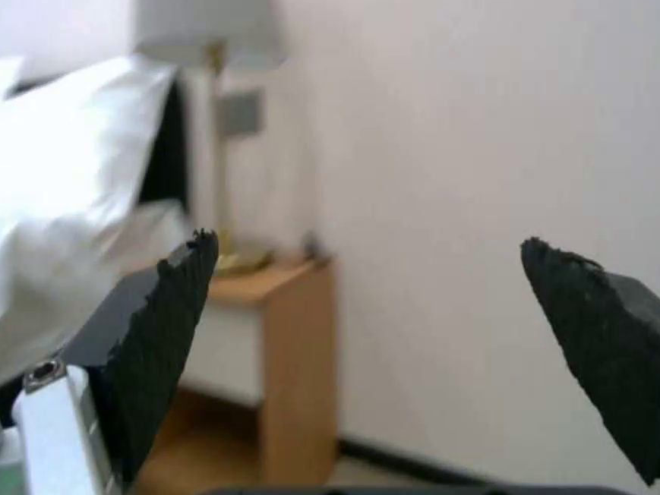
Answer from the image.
dist the point at 630,307 to the point at 434,132, in mm? Leave out the unit.
Answer: 800
I need to know: is the point at 34,31 over 700 mm from the camera? Reply YES or NO.
Answer: YES
How much extra depth does the point at 358,446 have over the point at 630,307, in mm? Leave out the unit.
Answer: 917
quick q: the point at 83,74 farther from cam than the point at 324,257? Reply YES or NO.
Answer: YES
need distance the point at 358,446 to the point at 324,257
Measure in mm. Leave out the unit.
Answer: 406
